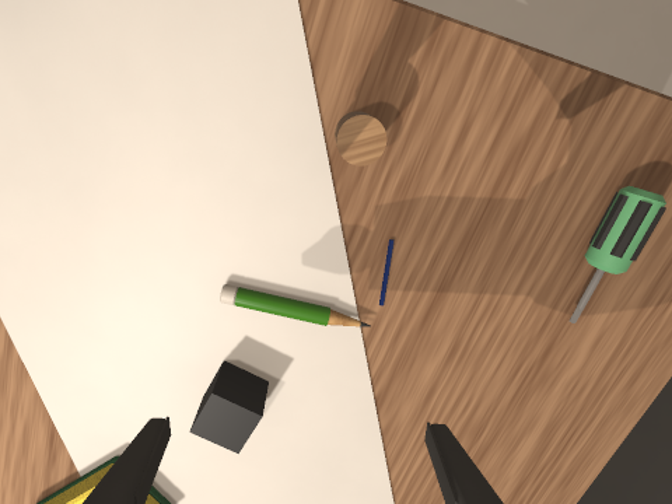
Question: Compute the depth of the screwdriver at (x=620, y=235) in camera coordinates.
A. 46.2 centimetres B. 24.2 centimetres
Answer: B

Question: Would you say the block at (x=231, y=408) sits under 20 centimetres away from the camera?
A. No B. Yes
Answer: A

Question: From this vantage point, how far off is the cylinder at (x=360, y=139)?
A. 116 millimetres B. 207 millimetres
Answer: B

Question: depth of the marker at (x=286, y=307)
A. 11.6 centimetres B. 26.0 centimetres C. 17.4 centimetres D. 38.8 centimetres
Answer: B

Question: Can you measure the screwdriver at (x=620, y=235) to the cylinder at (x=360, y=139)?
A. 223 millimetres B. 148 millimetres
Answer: B

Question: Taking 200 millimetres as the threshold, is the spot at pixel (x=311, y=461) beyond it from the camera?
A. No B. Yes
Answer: B

